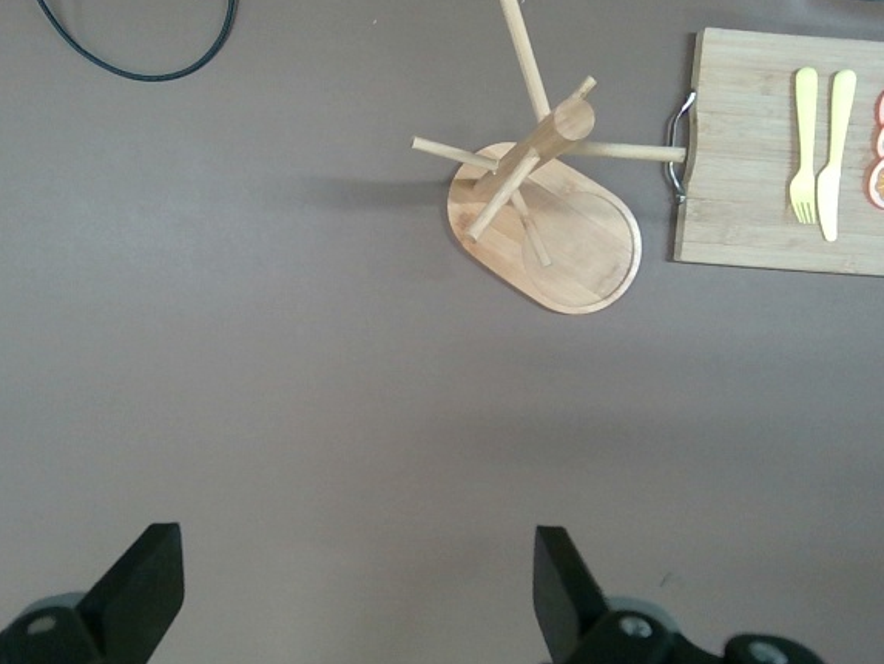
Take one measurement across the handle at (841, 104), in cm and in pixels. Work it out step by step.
Actual size ≈ 9.4 cm
Opposite edges: (833, 163), (846, 70)
Size in pixels = √((846 − 833)² + (163 − 70)²) = 94 px
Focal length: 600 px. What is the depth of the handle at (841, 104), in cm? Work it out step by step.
Distance from the camera = focal length × actual size ÷ size in pixels = 600 × 9.4 ÷ 94 = 60.0 cm
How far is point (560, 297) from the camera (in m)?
0.637
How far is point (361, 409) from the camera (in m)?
0.650
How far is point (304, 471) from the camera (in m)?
0.654
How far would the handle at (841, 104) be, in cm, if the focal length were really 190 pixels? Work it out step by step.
Distance from the camera = focal length × actual size ÷ size in pixels = 190 × 9.4 ÷ 94 = 19.0 cm
